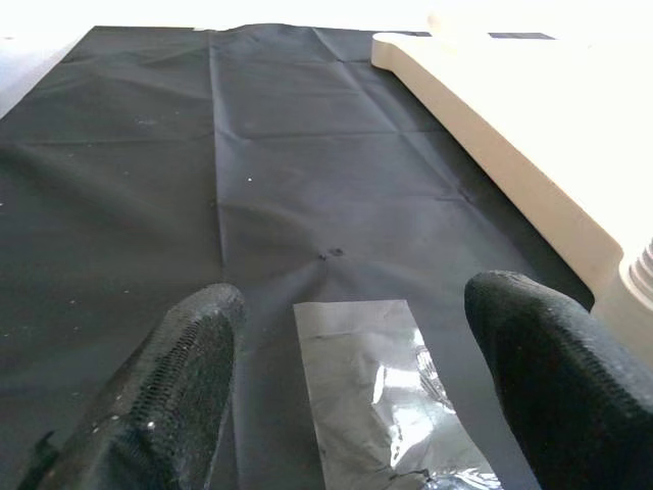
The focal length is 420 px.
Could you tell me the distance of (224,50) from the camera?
59.3 centimetres

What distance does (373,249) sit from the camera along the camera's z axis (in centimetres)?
29.7

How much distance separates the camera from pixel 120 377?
0.210ft

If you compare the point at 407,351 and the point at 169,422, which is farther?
the point at 407,351

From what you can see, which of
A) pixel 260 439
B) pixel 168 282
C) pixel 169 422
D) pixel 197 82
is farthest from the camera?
pixel 197 82

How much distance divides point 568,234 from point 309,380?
207mm

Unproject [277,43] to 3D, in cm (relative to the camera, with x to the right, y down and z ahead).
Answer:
(-7.8, -30.5, 63.6)

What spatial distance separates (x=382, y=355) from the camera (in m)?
0.220

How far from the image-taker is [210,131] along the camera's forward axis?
0.409 metres

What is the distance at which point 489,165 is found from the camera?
367 millimetres

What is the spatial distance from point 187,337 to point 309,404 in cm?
14.0

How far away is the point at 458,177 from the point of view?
1.237 feet

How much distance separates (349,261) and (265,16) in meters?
0.616

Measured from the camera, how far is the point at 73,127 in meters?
0.395

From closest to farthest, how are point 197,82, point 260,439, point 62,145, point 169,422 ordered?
point 169,422 → point 260,439 → point 62,145 → point 197,82

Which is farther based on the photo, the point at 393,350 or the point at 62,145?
the point at 62,145

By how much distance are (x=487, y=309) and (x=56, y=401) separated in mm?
198

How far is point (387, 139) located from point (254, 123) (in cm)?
13.7

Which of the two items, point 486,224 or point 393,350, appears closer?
point 393,350

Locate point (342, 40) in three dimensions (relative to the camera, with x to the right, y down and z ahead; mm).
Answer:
(23, -332, 681)

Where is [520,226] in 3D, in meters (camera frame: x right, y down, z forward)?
(0.152, -0.013, 0.326)

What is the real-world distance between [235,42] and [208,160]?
0.346 metres

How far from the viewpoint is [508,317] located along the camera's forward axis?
0.271 ft
